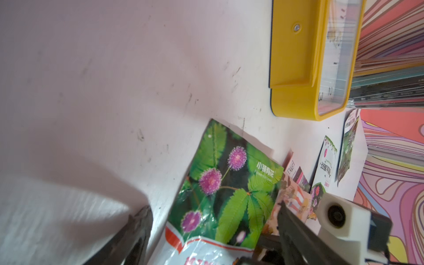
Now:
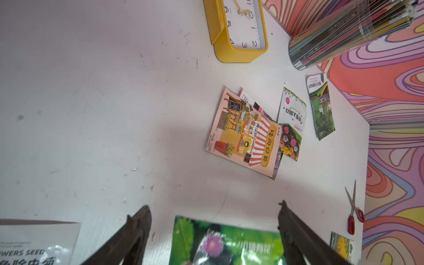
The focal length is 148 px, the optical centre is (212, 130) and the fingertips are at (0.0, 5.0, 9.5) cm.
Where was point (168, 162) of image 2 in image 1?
out of view
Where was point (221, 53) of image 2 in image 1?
[281, 107]
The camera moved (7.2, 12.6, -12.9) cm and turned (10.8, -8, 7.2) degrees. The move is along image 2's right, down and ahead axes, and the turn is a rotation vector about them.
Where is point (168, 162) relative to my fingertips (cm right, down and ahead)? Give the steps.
Match in image 1: out of view, so can't triangulate
Estimated depth ≈ 22.4 cm
Right of the camera ≈ -6.7 cm
Down from the camera ≈ 4.5 cm
Offset = (right, down, depth) - fingertips = (-6.7, 4.5, 22.4) - (0.0, 5.0, 9.5) = (-6.7, -0.5, 12.9) cm
Between the fingers? no
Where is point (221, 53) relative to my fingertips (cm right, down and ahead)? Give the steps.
Match in image 1: (281, 107)
Lens distortion: small
Corrected for the turn = (281, 107) rotated by (-10.8, 8, -7.2) degrees = (305, 124)
Shift in x = 305 - 221 = 84 px
Pixels from centre = 305 - 212 = 93 px
Depth = (focal length · move right - pixels from centre · move ahead) / shift = (148 · 7.2 - 93 · (-12.9)) / 84 = (1065.6 - (-1199.7)) / 84 = 2265.3 / 84 = 27.0 cm
Right of the camera ≈ 1.6 cm
Down from the camera ≈ -13.0 cm
Offset = (right, down, depth) - fingertips = (1.6, -13.0, 27.0) - (0.0, 5.0, 9.5) = (1.6, -18.0, 17.5) cm
Between the fingers? no
